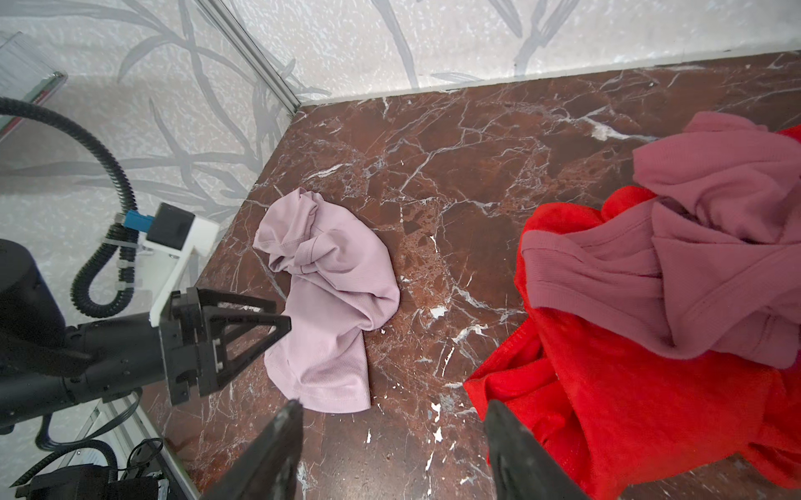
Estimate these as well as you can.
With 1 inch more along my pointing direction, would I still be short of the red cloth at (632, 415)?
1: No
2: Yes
2
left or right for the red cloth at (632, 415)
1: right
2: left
1
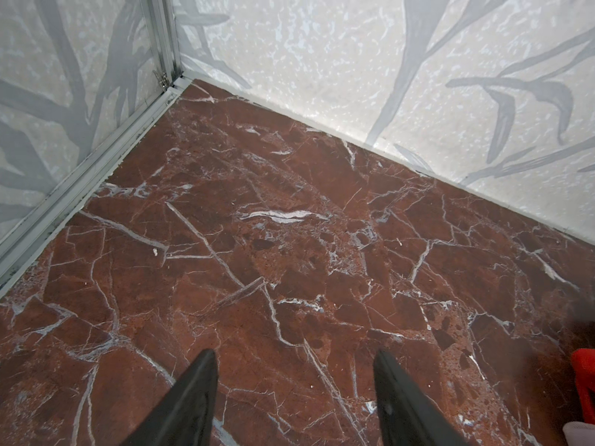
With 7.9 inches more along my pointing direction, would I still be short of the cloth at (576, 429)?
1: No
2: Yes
1
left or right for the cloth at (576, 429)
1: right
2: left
1
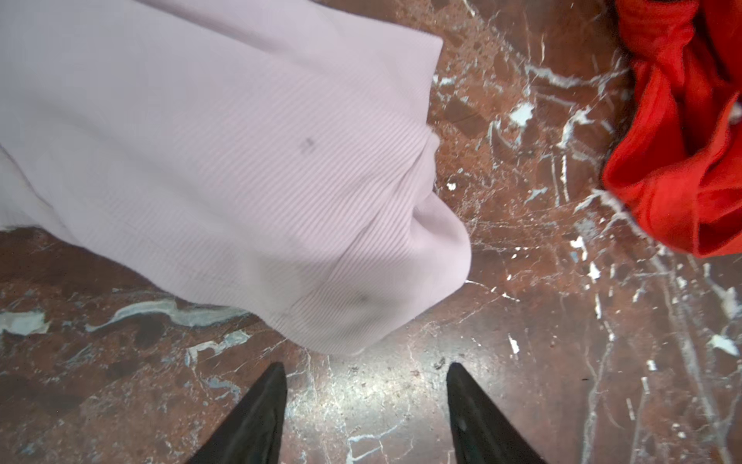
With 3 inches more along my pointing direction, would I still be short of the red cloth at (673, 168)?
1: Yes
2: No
1
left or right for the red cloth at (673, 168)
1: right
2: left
1
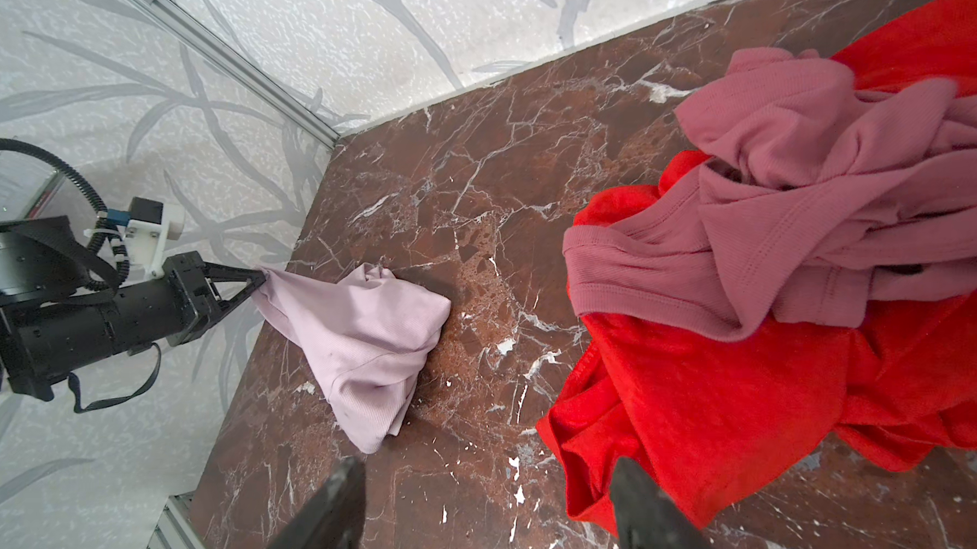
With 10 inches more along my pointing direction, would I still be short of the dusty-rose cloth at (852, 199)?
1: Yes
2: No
2
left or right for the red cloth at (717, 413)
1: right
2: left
1
